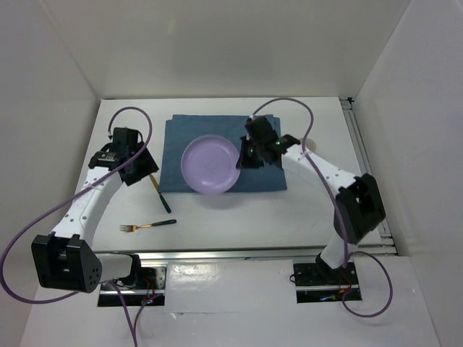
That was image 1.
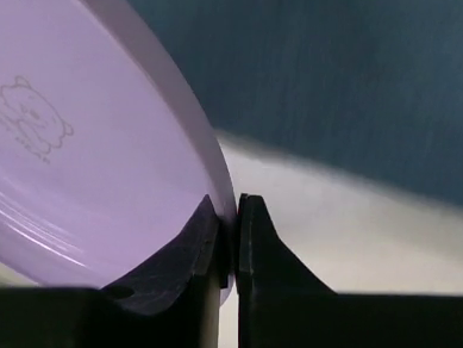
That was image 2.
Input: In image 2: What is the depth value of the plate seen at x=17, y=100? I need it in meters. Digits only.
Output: 0.160
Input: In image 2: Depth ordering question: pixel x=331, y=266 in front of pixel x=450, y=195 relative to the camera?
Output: no
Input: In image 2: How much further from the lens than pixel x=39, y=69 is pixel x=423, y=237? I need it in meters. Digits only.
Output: 0.115
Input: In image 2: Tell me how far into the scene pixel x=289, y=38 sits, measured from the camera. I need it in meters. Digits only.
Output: 0.247
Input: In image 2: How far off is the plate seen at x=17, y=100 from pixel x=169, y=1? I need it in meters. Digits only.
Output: 0.139
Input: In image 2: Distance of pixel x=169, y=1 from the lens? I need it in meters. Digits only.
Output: 0.271
